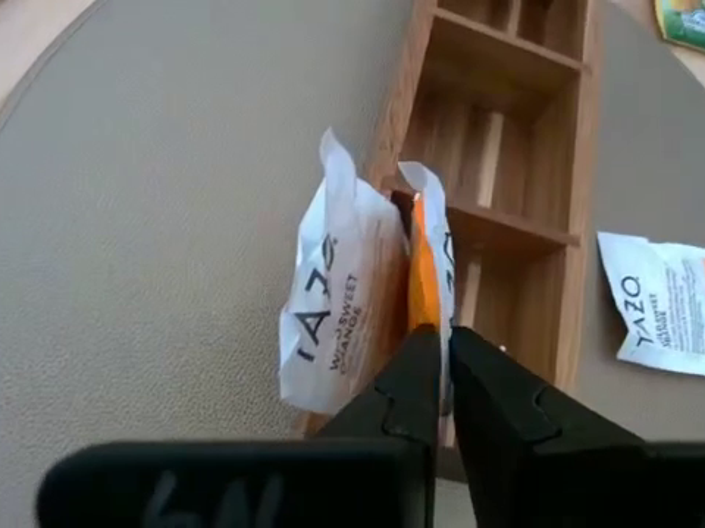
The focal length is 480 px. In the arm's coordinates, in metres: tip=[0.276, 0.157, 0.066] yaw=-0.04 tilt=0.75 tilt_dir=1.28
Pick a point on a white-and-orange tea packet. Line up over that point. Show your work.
White-and-orange tea packet: at (426, 250)
Where the gripper would land: (384, 391)
Gap right in the image ≈ -0.008 m, ignoring height (the point only appears right of the landing spot because of the viewpoint)
Gap up in the image ≈ 0.019 m
Image right, in the arm's axes = (cos(yaw), sin(yaw)) = (cos(-0.04), sin(-0.04)) = (0.999, -0.040)
Image up, in the arm's axes = (-sin(yaw), cos(yaw)) = (0.040, 0.999)
Move = gap right × image right + gap up × image up = -0.008 × (0.999, -0.040) + 0.019 × (0.040, 0.999) = (-0.007, 0.019) m
New position = tip + move = (0.276, 0.157) + (-0.007, 0.019) = (0.269, 0.176) m
Distance to move = √((-0.007)² + 0.019²) = 0.02025 m
Lined up to begin with (within 0.02 m)? 0.02025 ≥ 0.02, so no
